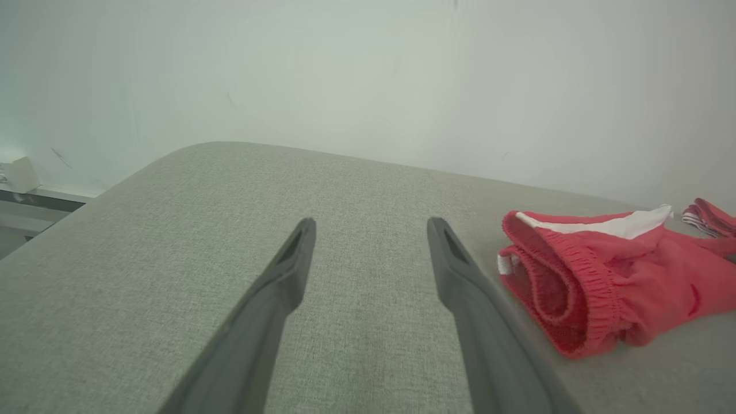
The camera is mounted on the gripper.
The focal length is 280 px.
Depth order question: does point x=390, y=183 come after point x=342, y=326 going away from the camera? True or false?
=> true
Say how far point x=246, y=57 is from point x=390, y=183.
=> 39.6 cm
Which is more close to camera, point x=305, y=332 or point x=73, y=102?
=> point x=305, y=332
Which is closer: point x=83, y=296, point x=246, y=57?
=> point x=83, y=296
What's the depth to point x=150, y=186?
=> 31.6 cm
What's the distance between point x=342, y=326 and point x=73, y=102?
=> 80.5 cm
